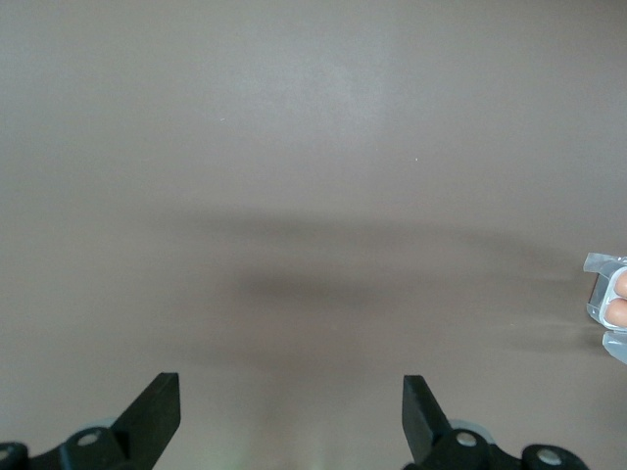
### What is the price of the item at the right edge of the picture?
The picture cannot show this.

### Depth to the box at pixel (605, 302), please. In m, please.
0.563

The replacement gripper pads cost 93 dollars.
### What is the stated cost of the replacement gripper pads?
The stated cost is 93 dollars.

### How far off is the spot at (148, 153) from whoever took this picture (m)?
0.527

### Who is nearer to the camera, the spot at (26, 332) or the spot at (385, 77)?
spot at (385, 77)

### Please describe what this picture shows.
Two black gripper fingers extend from the bottom edge over a plain, greyish surface with soft shadows, while a clear and white container holding rounded, peach-coloured items is partly visible at the right edge.

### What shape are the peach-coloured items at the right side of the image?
Rounded, somewhat egg-like.

